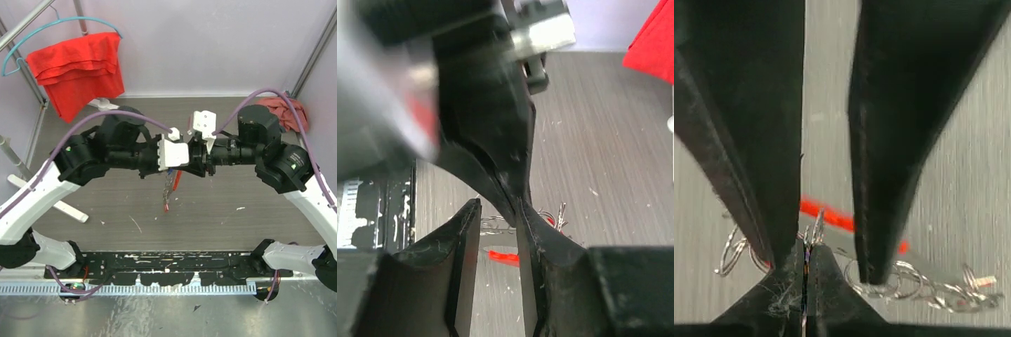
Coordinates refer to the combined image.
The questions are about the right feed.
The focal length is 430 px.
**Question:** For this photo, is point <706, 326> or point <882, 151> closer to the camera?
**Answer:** point <706, 326>

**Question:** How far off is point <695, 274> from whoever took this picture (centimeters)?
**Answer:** 55.2cm

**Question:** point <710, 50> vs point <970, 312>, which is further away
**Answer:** point <970, 312>

